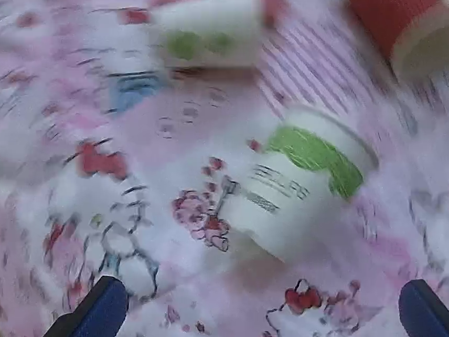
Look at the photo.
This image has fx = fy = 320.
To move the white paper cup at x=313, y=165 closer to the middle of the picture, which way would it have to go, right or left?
Left
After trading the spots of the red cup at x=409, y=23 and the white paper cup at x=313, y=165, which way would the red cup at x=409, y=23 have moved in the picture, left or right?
Left
